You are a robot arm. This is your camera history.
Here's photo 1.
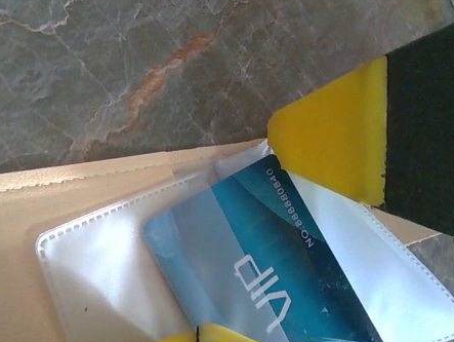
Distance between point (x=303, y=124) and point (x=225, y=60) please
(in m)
Approx. 0.056 m.
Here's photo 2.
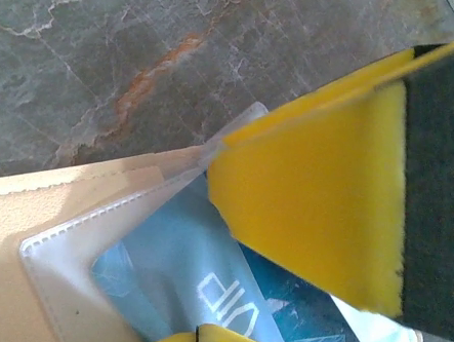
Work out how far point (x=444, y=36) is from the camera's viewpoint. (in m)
Approx. 0.415 m.
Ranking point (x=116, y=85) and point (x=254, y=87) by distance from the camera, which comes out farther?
Point (x=254, y=87).
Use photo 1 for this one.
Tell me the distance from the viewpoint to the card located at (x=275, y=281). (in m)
Approx. 0.111 m.
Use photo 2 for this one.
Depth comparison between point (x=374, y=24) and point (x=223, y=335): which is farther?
Point (x=374, y=24).
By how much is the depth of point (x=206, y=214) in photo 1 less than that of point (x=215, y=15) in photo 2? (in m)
0.050 m.
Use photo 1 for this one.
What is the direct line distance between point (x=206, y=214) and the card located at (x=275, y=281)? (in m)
Approx. 0.027 m.
